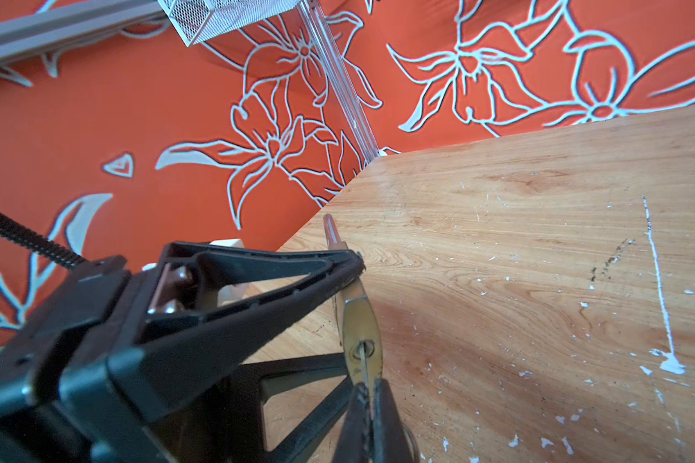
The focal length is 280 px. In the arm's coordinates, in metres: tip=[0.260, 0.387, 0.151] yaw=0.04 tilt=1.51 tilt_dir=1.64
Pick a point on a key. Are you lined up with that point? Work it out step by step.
Key: pixel (363, 362)
Spot straight below the gripper: below the image
Error right in the image ≈ -0.006 m
Error up in the image ≈ 0.019 m
Image right, in the arm's axes = (cos(yaw), sin(yaw)) = (cos(0.04), sin(0.04)) = (0.999, 0.040)
Image up, in the arm's axes = (-sin(yaw), cos(yaw)) = (-0.040, 0.999)
Move = error right × image right + error up × image up = -0.006 × (0.999, 0.040) + 0.019 × (-0.040, 0.999) = (-0.007, 0.019) m
Target = tip + move = (0.260, 0.387) + (-0.007, 0.019) = (0.253, 0.406) m
Length of the move = √((-0.007)² + 0.019²) = 0.02025 m
Lined up (within 0.02 m)? 0.02025 ≥ 0.02, so no
